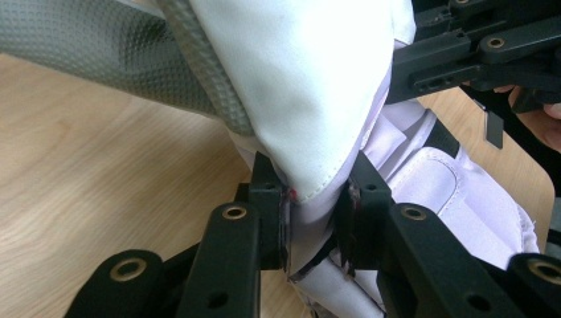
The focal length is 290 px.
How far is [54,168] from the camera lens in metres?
0.160

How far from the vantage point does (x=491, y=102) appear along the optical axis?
13.03 inches

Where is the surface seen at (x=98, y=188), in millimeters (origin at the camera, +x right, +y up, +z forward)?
(-105, -17, 164)

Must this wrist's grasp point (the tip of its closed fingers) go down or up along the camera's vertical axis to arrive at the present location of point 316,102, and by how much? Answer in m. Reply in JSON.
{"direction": "up", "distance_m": 0.020}

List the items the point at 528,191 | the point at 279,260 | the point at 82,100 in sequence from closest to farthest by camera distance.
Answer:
1. the point at 279,260
2. the point at 82,100
3. the point at 528,191

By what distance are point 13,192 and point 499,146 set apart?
16.13 inches

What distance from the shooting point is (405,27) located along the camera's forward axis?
0.387 feet

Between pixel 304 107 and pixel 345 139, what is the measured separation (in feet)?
0.052

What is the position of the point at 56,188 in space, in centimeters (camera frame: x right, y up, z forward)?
(-12.4, -1.6, 15.7)

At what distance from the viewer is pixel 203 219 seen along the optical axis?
0.178m

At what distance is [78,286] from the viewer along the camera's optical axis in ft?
0.474

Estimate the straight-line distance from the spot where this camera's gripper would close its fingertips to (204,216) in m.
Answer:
0.091

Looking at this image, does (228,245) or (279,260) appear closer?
(228,245)

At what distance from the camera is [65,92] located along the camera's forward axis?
0.581 feet

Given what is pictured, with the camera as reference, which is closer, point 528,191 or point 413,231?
point 413,231

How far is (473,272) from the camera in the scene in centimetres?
5.1

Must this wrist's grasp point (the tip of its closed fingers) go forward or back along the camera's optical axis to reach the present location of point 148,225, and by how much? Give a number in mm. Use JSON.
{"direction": "forward", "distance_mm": 52}

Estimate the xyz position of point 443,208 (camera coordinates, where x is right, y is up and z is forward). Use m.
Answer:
(0.053, -0.016, 0.093)

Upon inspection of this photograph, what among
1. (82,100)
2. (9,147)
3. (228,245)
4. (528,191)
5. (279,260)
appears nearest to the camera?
(228,245)

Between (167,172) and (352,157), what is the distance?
5.30 inches

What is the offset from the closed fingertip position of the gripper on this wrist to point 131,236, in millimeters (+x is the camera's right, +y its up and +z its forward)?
(-93, -36, 47)

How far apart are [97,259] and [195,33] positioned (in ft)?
0.468

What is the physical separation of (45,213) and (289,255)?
0.457 ft

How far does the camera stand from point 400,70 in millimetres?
114

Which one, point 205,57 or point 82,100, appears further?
point 82,100

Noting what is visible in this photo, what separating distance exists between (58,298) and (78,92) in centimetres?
11.9

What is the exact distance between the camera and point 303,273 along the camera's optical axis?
0.099 metres
